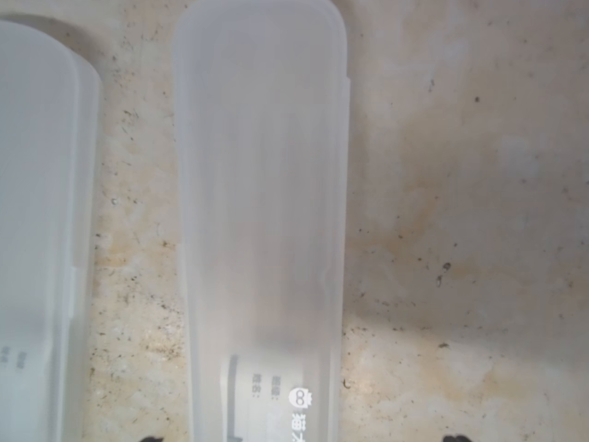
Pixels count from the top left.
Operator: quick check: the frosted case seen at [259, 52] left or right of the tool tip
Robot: I'm going with left.
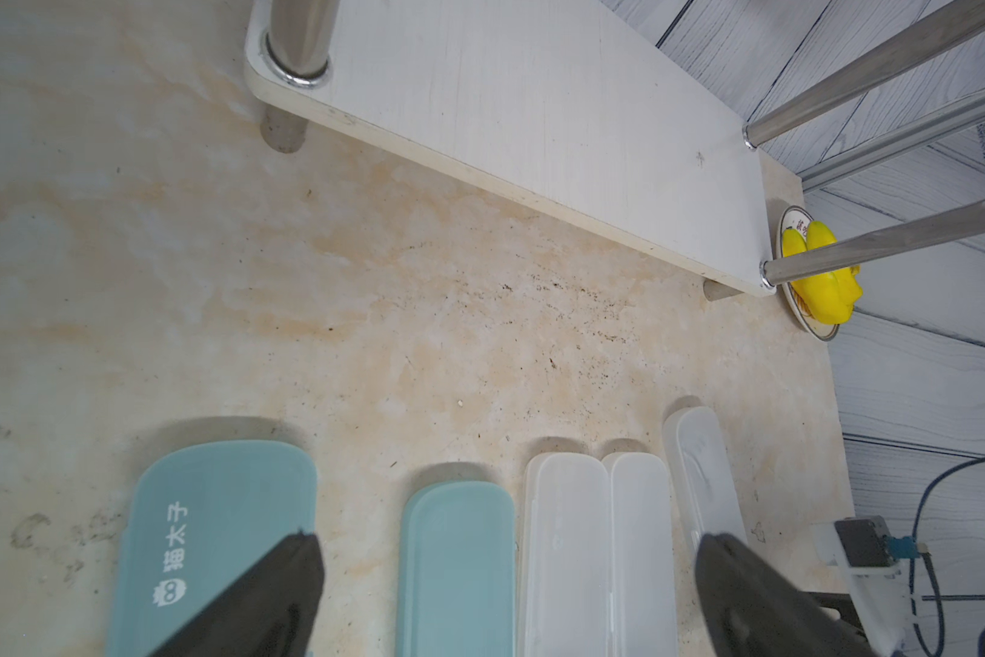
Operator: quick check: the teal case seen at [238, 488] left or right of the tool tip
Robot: I'm going with left.
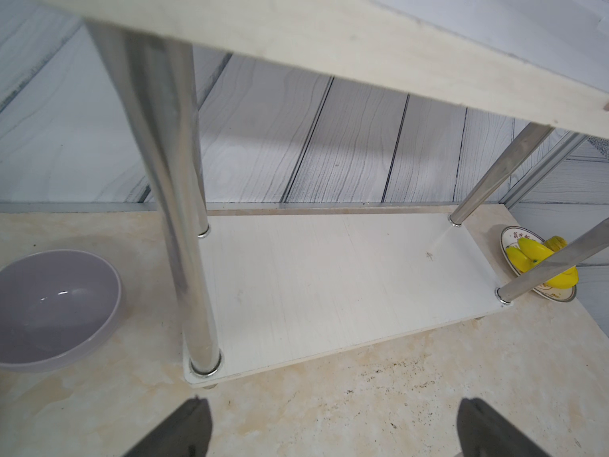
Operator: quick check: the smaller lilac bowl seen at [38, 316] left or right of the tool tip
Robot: I'm going with left.
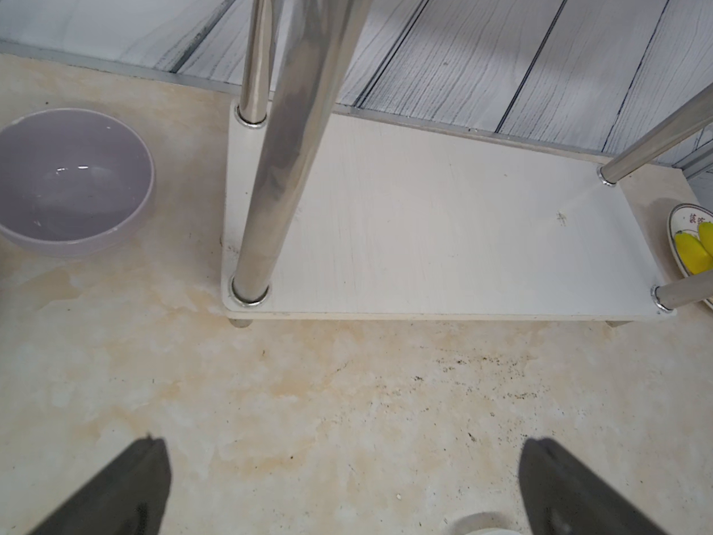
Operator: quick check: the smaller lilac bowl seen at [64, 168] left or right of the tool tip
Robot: I'm going with left.
